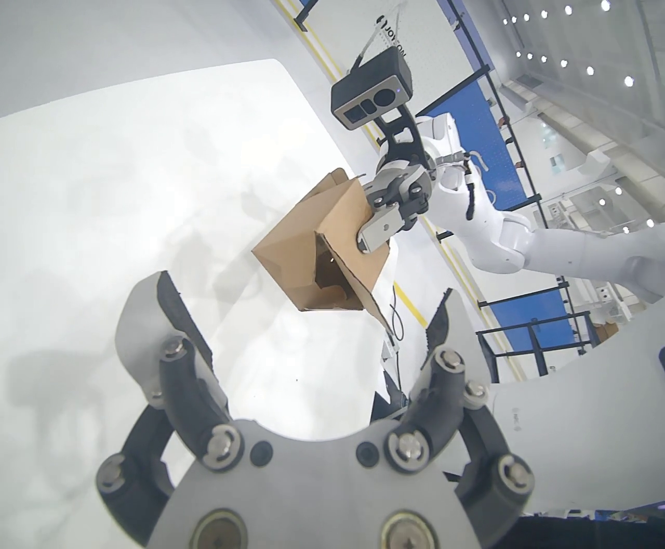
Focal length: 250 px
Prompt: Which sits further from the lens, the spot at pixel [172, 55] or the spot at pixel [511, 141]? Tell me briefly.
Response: The spot at pixel [511, 141] is the more distant one.

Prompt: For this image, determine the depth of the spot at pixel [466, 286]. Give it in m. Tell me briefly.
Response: It's 3.51 m away.

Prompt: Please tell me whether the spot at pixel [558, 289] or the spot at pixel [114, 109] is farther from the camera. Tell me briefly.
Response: It's the spot at pixel [558, 289].

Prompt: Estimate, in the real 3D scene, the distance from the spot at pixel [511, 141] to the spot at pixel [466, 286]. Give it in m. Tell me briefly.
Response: Estimated: 1.88 m.

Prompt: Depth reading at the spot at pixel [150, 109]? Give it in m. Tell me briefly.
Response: Estimated at 0.29 m.

